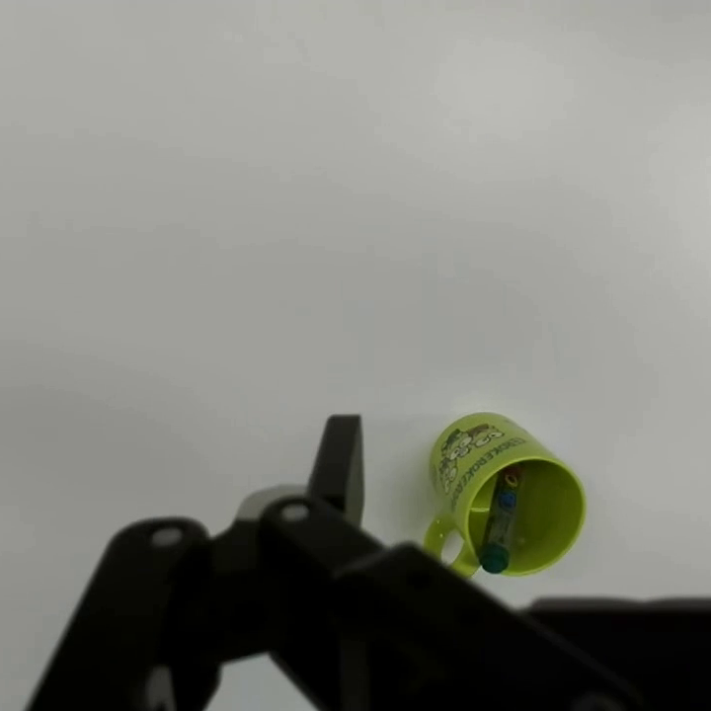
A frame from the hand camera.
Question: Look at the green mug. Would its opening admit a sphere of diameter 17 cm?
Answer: Nope.

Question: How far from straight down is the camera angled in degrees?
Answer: Around 16 degrees.

